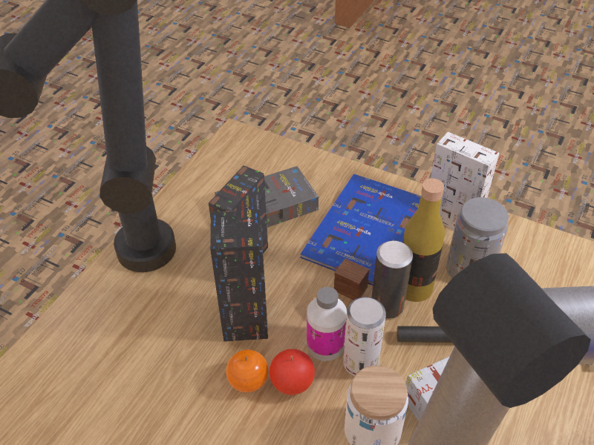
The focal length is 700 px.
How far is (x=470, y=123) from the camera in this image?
2436 millimetres

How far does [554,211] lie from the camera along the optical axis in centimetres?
214.0

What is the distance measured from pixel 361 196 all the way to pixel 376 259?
272mm

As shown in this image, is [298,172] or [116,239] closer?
[116,239]

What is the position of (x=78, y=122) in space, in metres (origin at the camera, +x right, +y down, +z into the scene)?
(-0.763, -0.348, 2.453)

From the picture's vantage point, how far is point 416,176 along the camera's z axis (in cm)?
225.1

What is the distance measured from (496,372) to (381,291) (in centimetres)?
67.5

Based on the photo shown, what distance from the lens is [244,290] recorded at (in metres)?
0.998

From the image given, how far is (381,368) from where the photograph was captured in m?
0.922

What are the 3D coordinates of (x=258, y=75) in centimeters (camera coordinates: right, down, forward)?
(-14.6, -55.3, 264.2)

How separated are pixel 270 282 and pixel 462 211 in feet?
1.085

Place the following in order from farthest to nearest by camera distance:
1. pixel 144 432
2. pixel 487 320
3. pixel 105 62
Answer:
pixel 144 432, pixel 105 62, pixel 487 320

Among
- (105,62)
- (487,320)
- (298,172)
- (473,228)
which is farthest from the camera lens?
(298,172)

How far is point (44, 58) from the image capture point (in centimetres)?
88.7

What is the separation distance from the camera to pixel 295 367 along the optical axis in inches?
38.86

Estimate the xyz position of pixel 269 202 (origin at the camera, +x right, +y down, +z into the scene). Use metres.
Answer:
(-0.049, -0.035, 1.245)

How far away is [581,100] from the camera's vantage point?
99.27 inches

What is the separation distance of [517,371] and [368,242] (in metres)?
0.834

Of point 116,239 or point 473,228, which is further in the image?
point 116,239

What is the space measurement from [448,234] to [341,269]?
9.21 inches

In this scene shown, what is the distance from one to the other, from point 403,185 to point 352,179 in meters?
0.097

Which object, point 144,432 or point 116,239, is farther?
point 116,239

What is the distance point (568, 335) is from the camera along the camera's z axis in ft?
1.253
